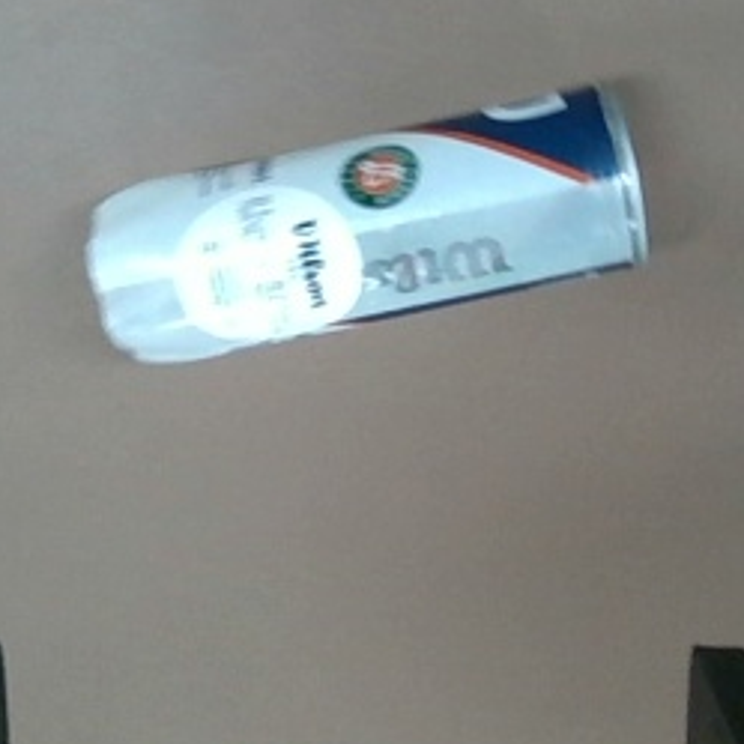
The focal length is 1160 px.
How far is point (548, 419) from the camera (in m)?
0.522
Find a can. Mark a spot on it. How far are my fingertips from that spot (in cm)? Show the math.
Where the fingertips would meet: pixel (349, 713), depth ≈ 16.4 cm
Can: pixel (216, 261), depth ≈ 43.8 cm
Ahead = object depth − fingertip depth = 43.8 − 16.4 = 27.4 cm
Right of the fingertips ≈ -6.7 cm
Down from the fingertips ≈ -6.8 cm
Straight-line distance = √(ahead² + right² + down²) = √(27.4² + (-6.7)² + (-6.8)²) = 29.0 cm
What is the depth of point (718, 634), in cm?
54.2
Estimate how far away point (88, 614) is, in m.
0.544
